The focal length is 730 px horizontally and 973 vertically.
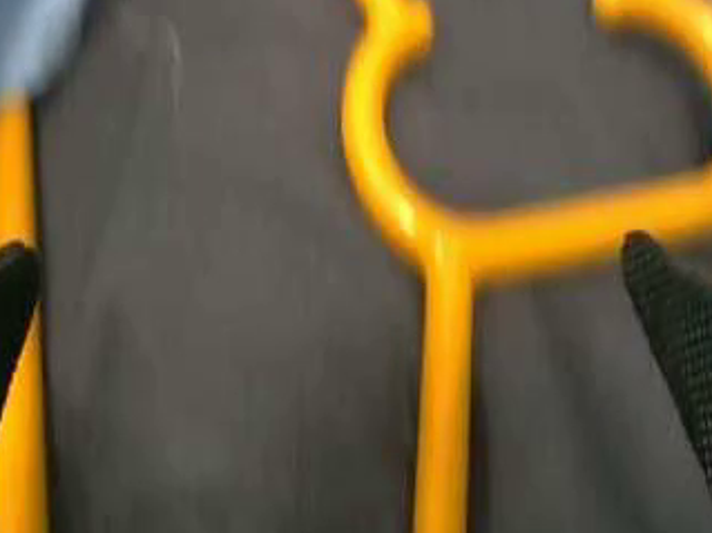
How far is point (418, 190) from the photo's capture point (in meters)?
0.200

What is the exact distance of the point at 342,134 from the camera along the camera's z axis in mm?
200

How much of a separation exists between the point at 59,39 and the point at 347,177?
3.22 inches

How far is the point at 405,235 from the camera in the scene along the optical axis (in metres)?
0.189

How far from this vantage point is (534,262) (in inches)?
7.60

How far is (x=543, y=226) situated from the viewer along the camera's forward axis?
195 mm

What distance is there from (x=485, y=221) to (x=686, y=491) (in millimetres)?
70

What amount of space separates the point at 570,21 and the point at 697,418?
13.9 centimetres

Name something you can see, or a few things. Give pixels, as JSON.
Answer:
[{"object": "yellow hanger", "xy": [438, 398]}]

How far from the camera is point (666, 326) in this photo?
0.117m

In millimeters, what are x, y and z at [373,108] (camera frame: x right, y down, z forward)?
(4, -32, 197)

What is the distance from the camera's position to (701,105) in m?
0.229

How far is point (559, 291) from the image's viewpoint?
197 millimetres

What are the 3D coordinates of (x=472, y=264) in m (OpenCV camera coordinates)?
(0.029, 0.000, 0.187)

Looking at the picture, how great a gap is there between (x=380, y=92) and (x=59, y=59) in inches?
3.42
